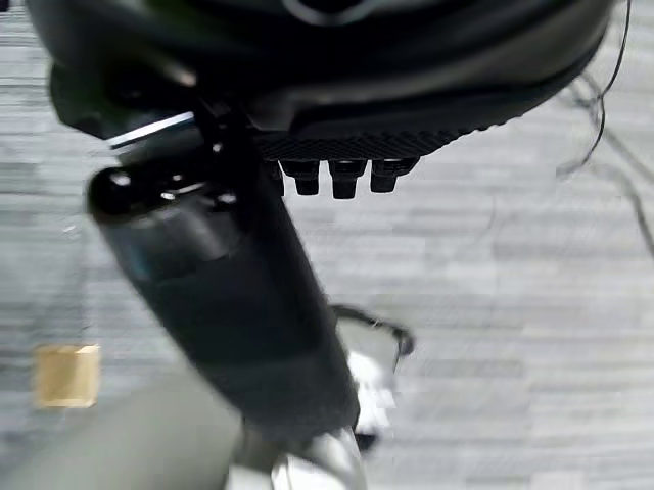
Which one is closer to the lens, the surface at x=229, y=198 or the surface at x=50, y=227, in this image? The closer one is the surface at x=229, y=198.
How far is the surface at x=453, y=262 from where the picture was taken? The camera is 649 mm from the surface at x=453, y=262.
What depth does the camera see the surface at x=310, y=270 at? I'd say 71 mm.
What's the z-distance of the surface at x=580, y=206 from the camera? About 671 mm from the camera.
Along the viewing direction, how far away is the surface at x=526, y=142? Approximately 686 mm.
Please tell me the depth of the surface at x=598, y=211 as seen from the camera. The camera is 670 mm from the surface at x=598, y=211.
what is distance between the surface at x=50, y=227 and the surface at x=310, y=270 Looks like 805 mm.
